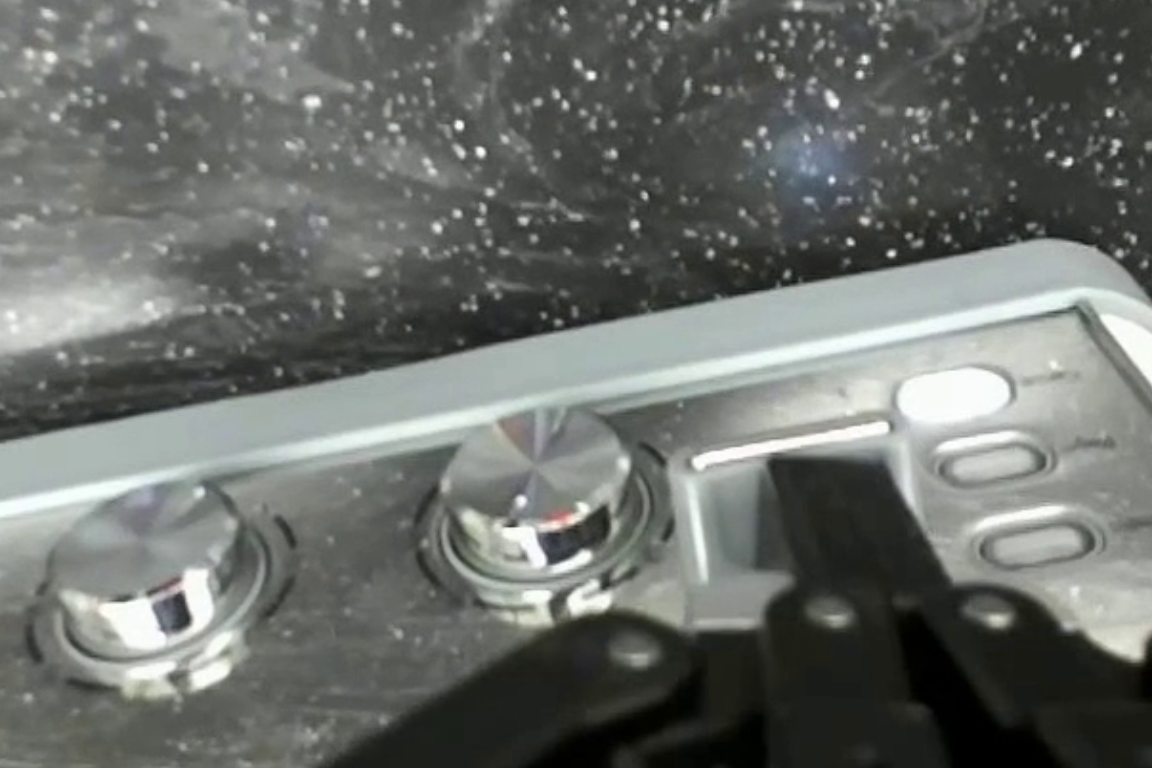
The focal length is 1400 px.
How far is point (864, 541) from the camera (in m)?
0.145
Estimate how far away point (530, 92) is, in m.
0.224
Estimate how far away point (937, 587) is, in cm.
13.5
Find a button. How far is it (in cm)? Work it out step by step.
Position in the image: (956, 396)
Edges: (895, 406), (1011, 387)
Apparent size = sqrt((1011 - 895)^2 + (406 - 387)^2) = 118 px
True size: about 1.9 cm
Depth = focal length * true size / apparent size = 1400 * 1.9 / 118 = 22.5 cm
